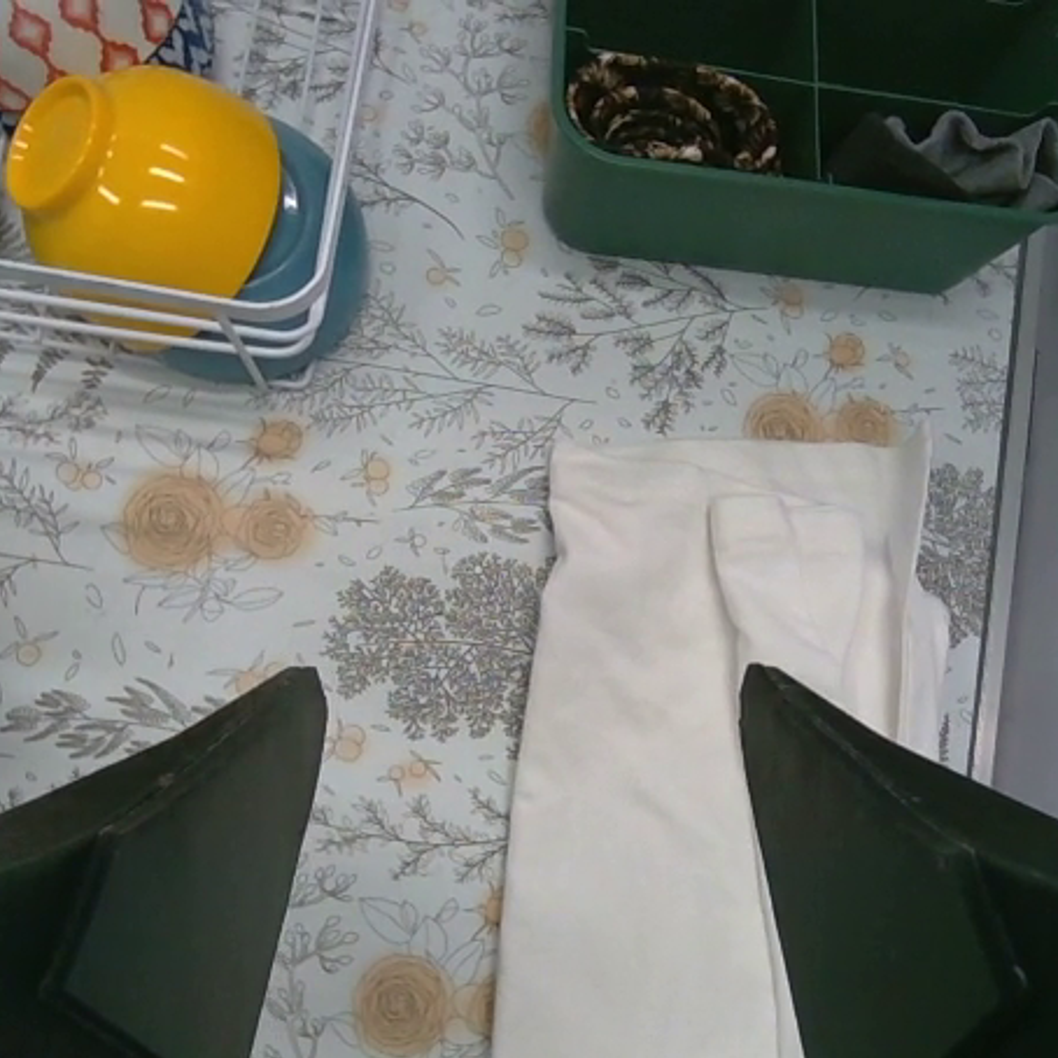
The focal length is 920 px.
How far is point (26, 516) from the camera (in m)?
0.378
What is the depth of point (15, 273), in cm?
28.2
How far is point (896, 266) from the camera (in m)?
0.433
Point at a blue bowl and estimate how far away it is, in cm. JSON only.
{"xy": [287, 266], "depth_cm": 35.7}
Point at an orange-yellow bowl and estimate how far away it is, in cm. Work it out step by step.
Position in the image: (143, 173)
Edge pixels: (9, 148), (277, 199)
Size in pixels = sqrt((277 - 9)^2 + (199 - 148)^2) = 273 px
Physical size ≈ 9.8 cm
Depth = focal length * physical size / size in pixels = 920 * 9.8 / 273 = 33.0 cm
